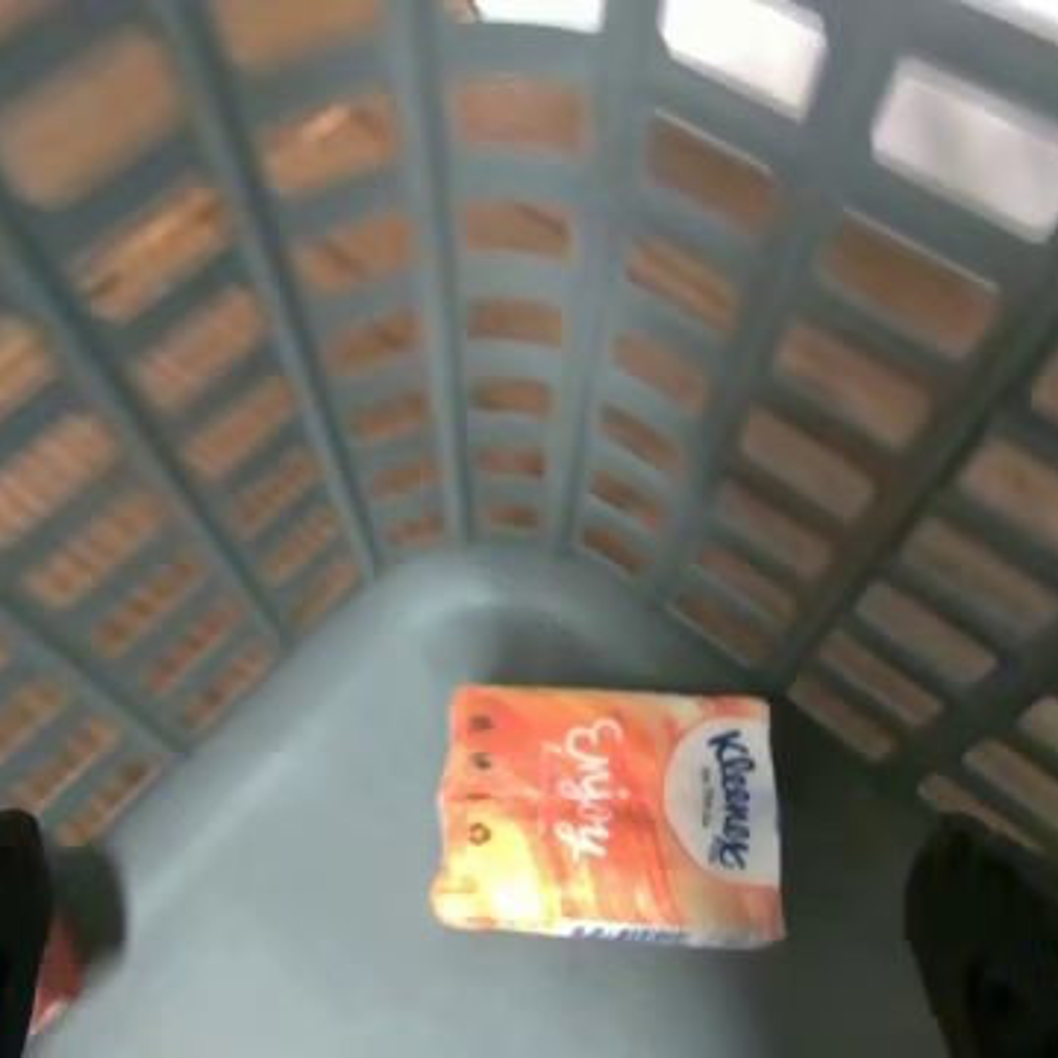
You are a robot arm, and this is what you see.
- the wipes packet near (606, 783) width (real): 5.2 centimeters.
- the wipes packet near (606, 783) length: 7.4 centimeters.
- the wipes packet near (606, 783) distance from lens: 21.3 centimeters.
